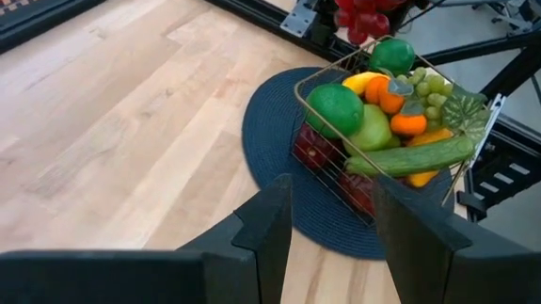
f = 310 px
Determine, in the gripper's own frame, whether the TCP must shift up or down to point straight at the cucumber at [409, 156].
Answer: down
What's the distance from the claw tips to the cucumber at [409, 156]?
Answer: about 0.281 metres
